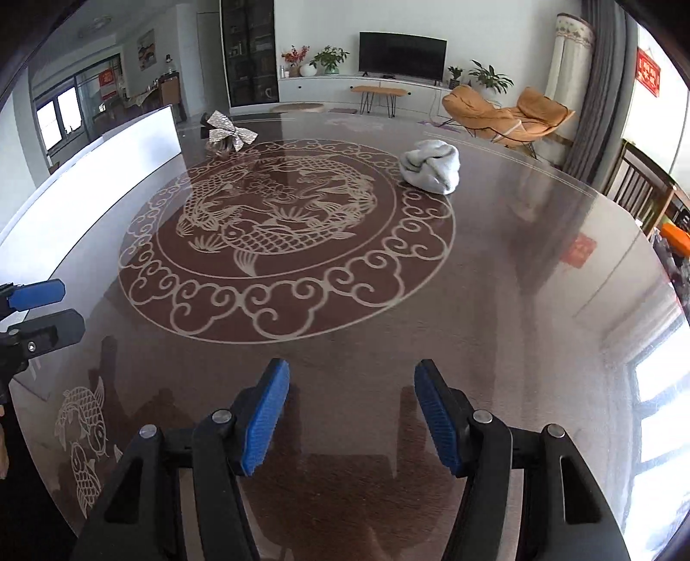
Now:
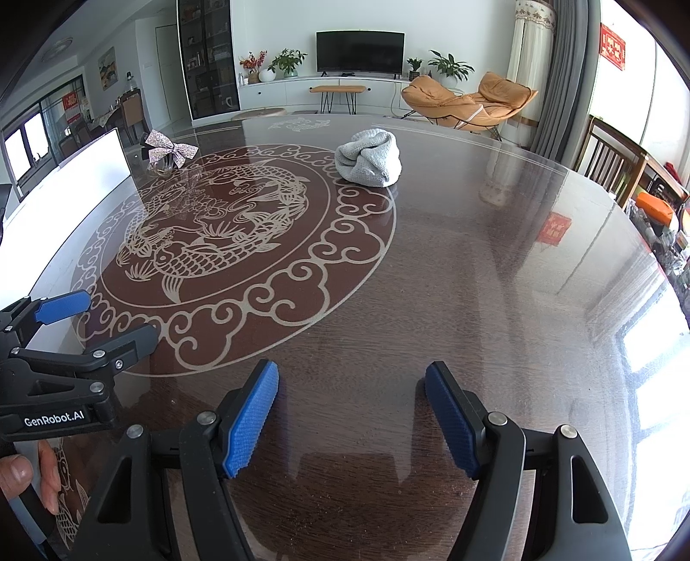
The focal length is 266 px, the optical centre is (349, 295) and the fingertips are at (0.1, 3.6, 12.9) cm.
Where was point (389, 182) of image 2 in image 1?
[449, 191]
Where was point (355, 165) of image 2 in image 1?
[419, 172]
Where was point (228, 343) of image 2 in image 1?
[311, 317]
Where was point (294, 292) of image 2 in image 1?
[372, 277]
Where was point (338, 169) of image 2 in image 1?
[402, 173]
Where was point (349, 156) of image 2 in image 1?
[415, 163]
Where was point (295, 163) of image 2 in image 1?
[357, 161]
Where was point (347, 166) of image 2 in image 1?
[411, 172]
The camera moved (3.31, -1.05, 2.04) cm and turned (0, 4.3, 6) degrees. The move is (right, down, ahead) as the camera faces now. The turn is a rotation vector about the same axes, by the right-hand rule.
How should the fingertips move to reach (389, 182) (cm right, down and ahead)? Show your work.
Same point in image 1: (449, 191)
Lens distortion: too large to triangulate
Estimated depth: about 22.0 cm
Right of the camera: about 3.6 cm
Down from the camera: about -10.0 cm
Offset = (right, down, depth) - fingertips = (3.6, -10.0, 22.0) - (0.1, 3.6, 12.9) = (3.5, -13.6, 9.1) cm
If I closed now, would that point be between the fingertips? no
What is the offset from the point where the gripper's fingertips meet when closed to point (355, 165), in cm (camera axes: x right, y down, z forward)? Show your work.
Same point in image 1: (419, 172)
Lens distortion: too large to triangulate
Estimated depth: about 22.7 cm
Right of the camera: about 0.5 cm
Down from the camera: about -12.1 cm
Offset = (right, down, depth) - fingertips = (0.5, -12.1, 22.7) - (0.1, 3.6, 12.9) = (0.4, -15.7, 9.8) cm
If I closed now, would that point be between the fingertips? no
